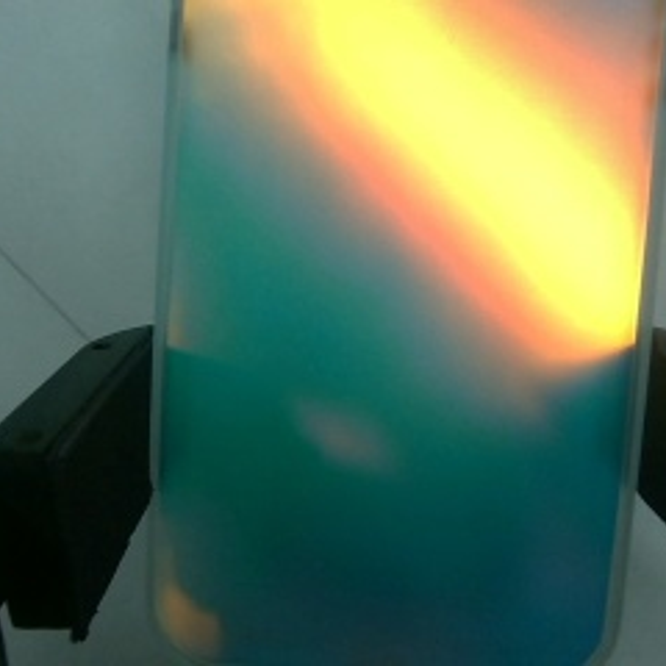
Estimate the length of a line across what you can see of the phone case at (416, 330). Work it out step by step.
Physical size ≈ 6.4 cm
Edges: (159, 317), (647, 342)
Size in the image = √((647 - 159)² + (342 - 317)²) = 489 px
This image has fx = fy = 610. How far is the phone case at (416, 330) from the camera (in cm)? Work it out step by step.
Distance = focal length · physical size / size in the image = 610 · 6.4 / 489 = 8.0 cm
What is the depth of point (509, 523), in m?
0.080
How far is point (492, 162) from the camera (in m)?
0.074
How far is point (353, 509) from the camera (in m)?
0.079
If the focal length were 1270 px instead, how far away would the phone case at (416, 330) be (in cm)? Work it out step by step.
Distance = focal length · physical size / size in the image = 1270 · 6.4 / 489 = 16.6 cm
